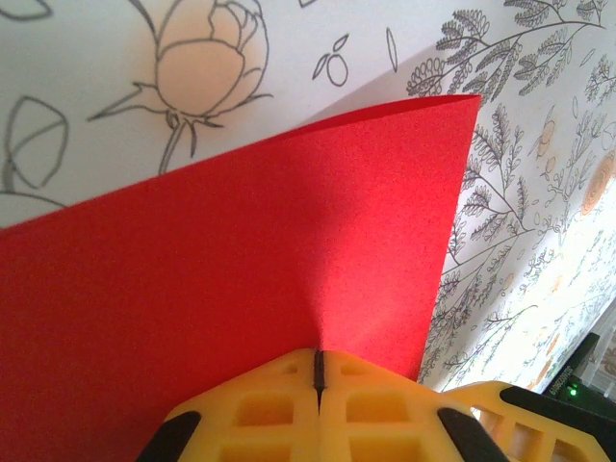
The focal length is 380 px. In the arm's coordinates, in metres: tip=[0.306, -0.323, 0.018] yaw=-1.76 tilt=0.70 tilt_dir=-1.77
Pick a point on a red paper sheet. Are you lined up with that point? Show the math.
Red paper sheet: pixel (157, 289)
Going straight down, the gripper lands at: (313, 364)
Error right in the picture ≈ -0.033 m
Error up in the picture ≈ 0.039 m
Picture right, in the arm's axes = (cos(yaw), sin(yaw)) = (cos(-1.76), sin(-1.76)) = (-0.188, -0.982)
Picture up, in the arm's axes = (-sin(yaw), cos(yaw)) = (0.982, -0.188)
Move = error right × picture right + error up × picture up = -0.033 × (-0.188, -0.982) + 0.039 × (0.982, -0.188) = (0.045, 0.025) m
Goal = tip + move = (0.306, -0.323) + (0.045, 0.025) = (0.351, -0.298) m
Length of the move = √(0.045² + 0.025²) = 0.051 m
Lined up (within 0.02 m)? 0.051 ≥ 0.02, so no
